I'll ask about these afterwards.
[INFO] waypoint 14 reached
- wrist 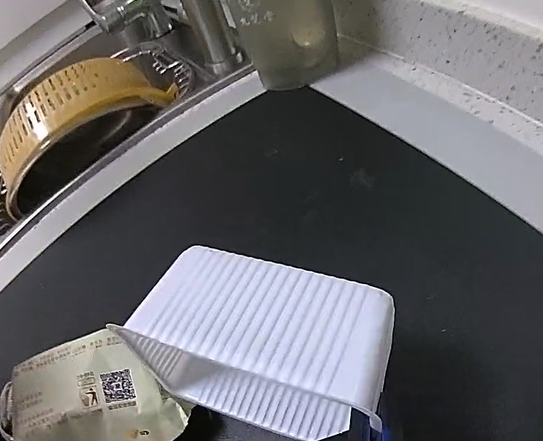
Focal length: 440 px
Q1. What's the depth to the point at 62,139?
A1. 37.7 centimeters

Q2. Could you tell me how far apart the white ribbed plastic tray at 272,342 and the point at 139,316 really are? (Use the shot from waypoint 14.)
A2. 4.1 centimeters

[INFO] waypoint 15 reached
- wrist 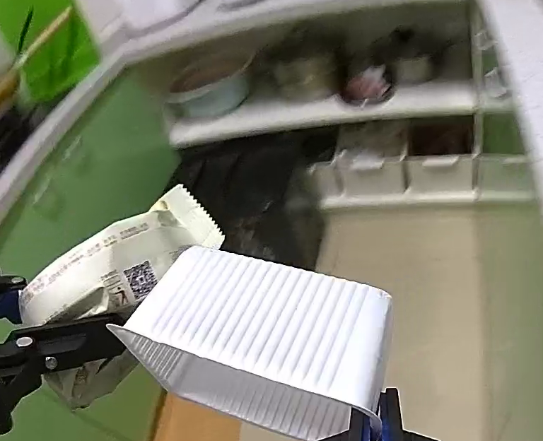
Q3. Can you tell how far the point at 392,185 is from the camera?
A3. 132.7 centimeters

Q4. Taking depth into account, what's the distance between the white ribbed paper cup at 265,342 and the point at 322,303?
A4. 1.8 centimeters

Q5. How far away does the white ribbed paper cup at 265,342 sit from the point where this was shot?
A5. 10.6 centimeters

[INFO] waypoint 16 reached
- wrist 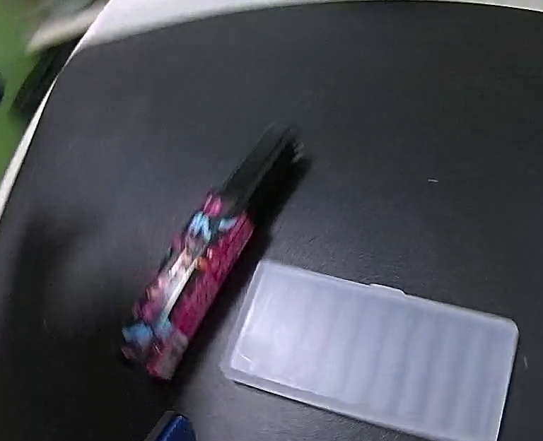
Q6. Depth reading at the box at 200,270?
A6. 16.8 centimeters

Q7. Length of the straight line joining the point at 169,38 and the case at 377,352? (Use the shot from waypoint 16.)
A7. 26.9 centimeters

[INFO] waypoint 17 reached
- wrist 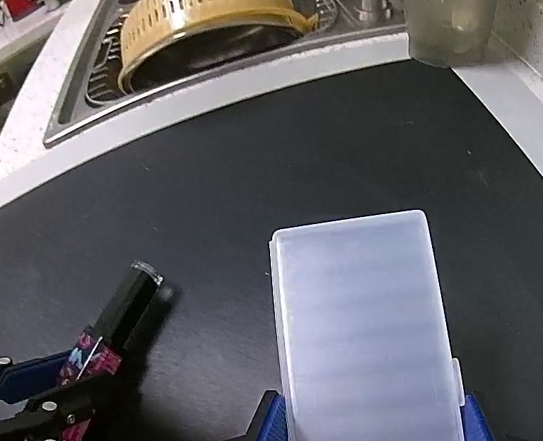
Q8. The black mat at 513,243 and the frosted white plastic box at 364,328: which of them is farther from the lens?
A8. The black mat

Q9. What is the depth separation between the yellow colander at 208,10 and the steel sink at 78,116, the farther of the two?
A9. 5.9 centimeters

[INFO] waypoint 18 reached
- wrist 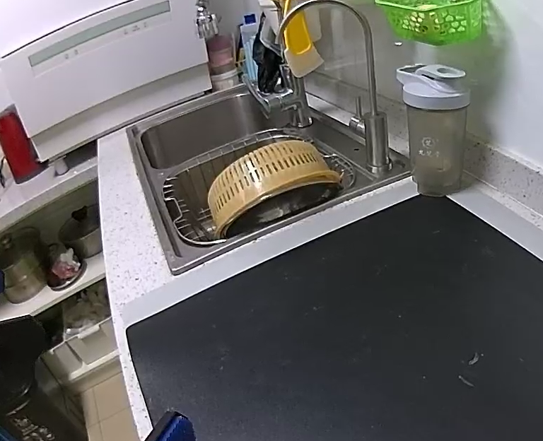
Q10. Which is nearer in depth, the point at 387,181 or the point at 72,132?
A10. The point at 387,181

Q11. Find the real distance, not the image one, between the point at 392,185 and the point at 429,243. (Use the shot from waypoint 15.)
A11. 21.8 centimeters

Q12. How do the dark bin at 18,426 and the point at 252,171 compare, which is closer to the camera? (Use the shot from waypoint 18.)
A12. The point at 252,171

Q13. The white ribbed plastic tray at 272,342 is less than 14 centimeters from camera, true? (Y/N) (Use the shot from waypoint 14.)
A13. Y

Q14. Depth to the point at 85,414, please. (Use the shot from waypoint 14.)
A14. 15.4 centimeters

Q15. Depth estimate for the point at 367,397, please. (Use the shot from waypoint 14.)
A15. 9.0 centimeters

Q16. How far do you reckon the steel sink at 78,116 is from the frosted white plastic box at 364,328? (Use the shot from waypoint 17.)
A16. 40.1 centimeters

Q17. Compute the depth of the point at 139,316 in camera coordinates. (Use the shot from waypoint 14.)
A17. 11.8 centimeters

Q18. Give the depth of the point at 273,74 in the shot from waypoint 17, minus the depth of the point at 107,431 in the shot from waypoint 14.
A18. 21.1 centimeters

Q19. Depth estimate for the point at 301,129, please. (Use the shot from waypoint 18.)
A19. 88.2 centimeters

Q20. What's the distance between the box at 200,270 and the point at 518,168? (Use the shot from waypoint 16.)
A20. 15.5 centimeters

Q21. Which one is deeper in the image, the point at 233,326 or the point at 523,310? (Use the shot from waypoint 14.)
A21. The point at 523,310

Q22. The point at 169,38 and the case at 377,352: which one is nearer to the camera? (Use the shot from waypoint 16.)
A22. The case at 377,352

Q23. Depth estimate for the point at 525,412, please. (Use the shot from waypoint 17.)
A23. 16.0 centimeters

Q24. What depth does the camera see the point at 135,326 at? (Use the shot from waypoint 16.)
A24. 16.0 centimeters

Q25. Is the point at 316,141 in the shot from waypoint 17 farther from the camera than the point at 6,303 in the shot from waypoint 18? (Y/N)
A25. N

